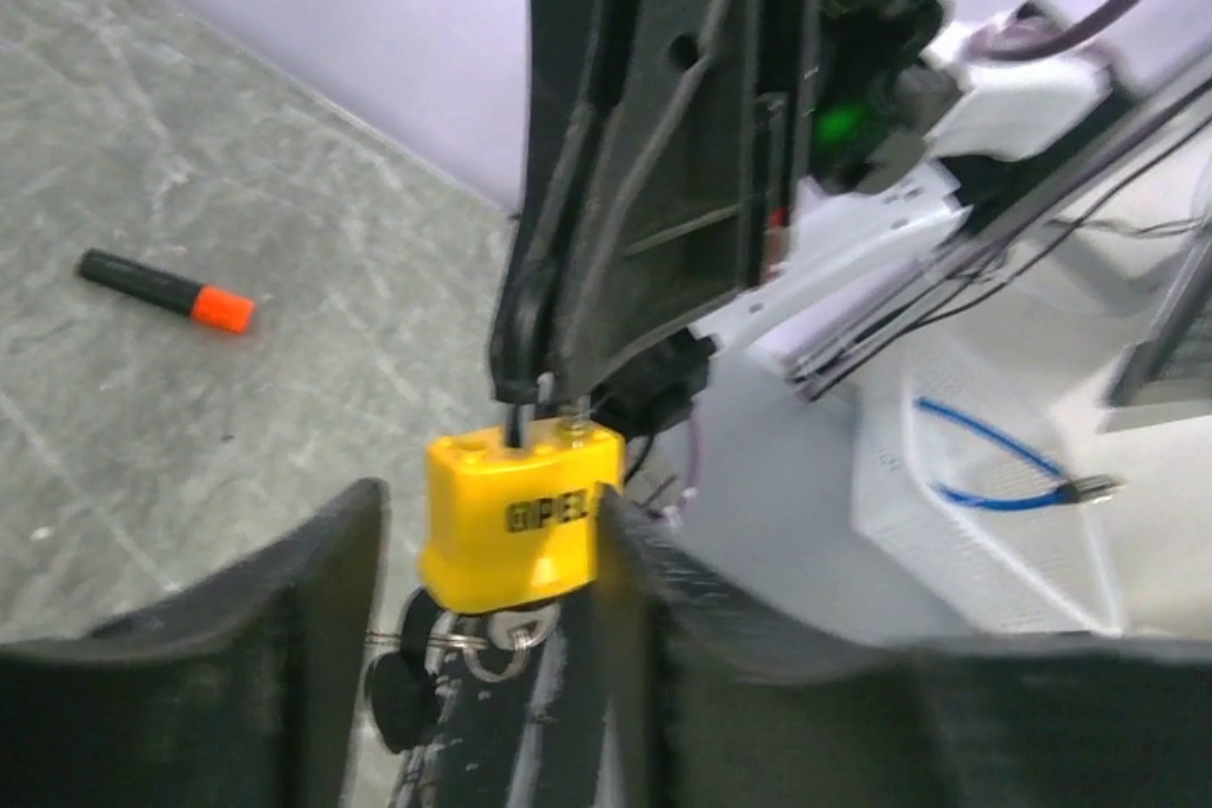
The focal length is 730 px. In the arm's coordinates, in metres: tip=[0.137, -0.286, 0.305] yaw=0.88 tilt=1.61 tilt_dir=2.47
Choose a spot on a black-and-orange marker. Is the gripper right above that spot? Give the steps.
Black-and-orange marker: pixel (167, 290)
Where the gripper would land: (459, 528)
Gap right in the picture ≈ -0.119 m
Gap up in the picture ≈ 0.283 m
Picture right, in the arm's axes = (cos(yaw), sin(yaw)) = (cos(0.88), sin(0.88)) = (0.637, 0.771)
Picture up, in the arm's axes = (-sin(yaw), cos(yaw)) = (-0.771, 0.637)
Move = gap right × picture right + gap up × picture up = -0.119 × (0.637, 0.771) + 0.283 × (-0.771, 0.637) = (-0.294, 0.089) m
New position = tip + move = (0.137, -0.286) + (-0.294, 0.089) = (-0.157, -0.197) m
Length of the move = √((-0.294)² + 0.089²) = 0.307 m
Lined up (within 0.02 m)? 0.307 ≥ 0.02, so no
